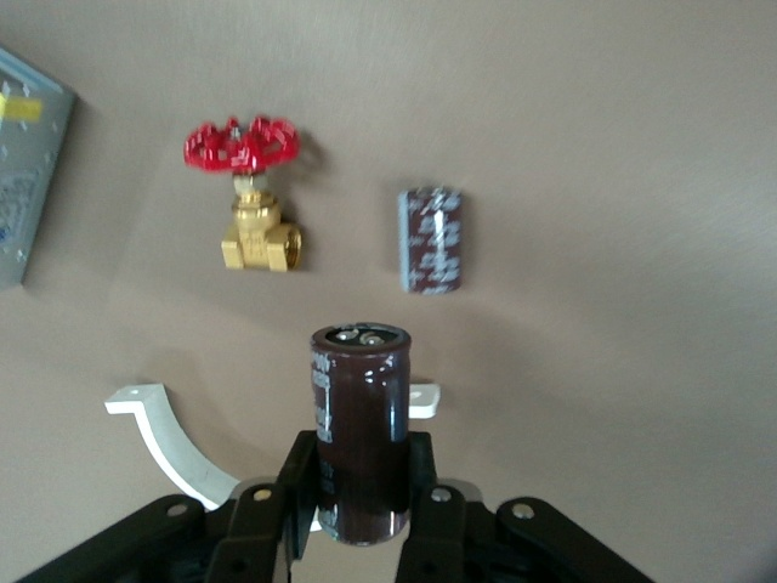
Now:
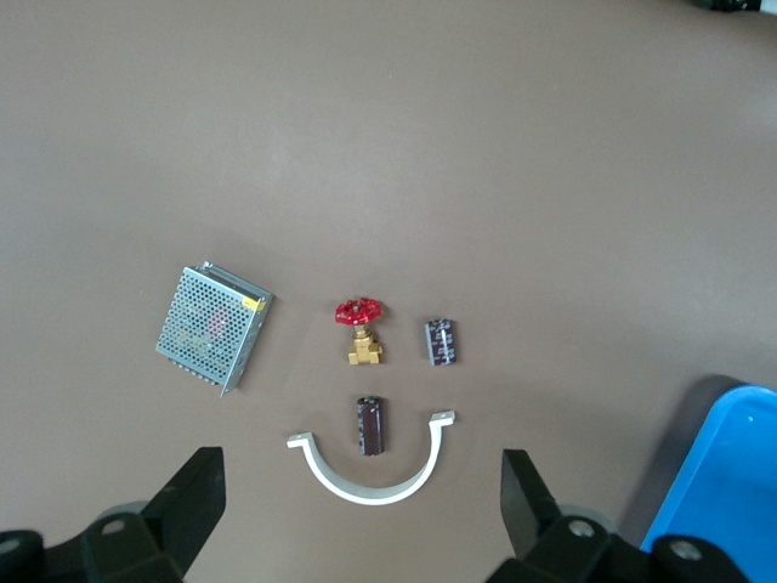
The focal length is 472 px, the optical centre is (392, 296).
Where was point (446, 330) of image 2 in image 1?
[446, 214]
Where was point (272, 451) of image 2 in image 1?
[94, 406]
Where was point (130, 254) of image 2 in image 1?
out of view
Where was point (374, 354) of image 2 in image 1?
[278, 249]
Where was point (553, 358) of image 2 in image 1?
[674, 307]
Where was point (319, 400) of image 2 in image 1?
[176, 327]
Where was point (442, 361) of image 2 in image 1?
[428, 284]
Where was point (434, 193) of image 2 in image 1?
out of view
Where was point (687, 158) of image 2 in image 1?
out of view
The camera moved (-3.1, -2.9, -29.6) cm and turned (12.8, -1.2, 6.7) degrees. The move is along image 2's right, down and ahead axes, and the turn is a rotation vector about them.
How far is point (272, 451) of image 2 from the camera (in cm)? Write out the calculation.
Match in image 1: (94, 406)
Lens distortion: small
With the camera's turn undone = (94, 406) rotated by (-12.8, 1.2, -6.7) degrees = (104, 560)
Parallax in x = 104 - 272 = -168 px
Pixels from centre = 104 - 392 = -288 px
Depth = (focal length × move right - pixels from centre × move ahead) / parallax = (472 × (-3.1) - (-288) × (-29.6)) / (-168) = (-1463.2 - 8524.8) / (-168) = -9988 / (-168) = 59.5 cm
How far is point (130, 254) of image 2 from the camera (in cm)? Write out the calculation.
Match in image 1: out of view, so can't triangulate
Depth ≈ 59.5 cm
